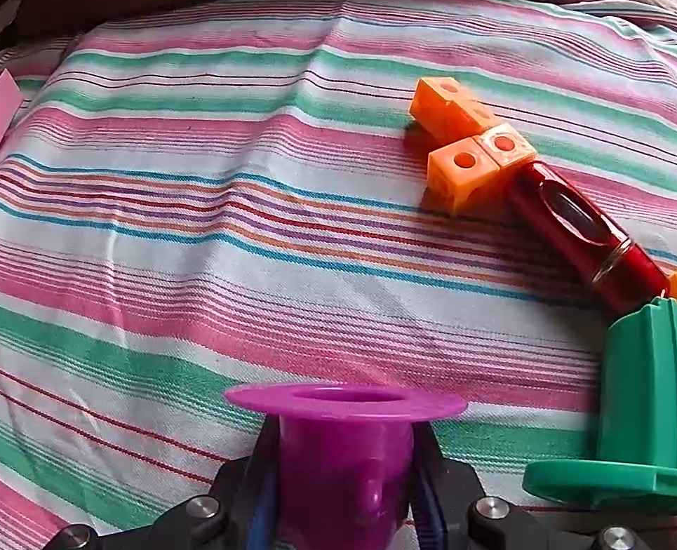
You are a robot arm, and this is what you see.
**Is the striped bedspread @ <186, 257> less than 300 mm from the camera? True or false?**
true

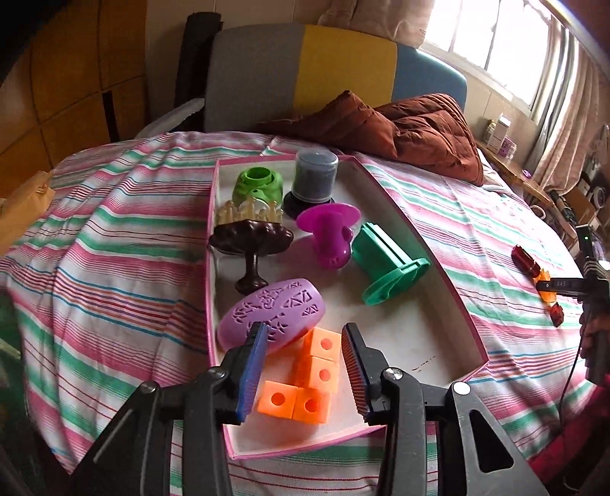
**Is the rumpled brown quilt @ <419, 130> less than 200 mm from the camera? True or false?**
false

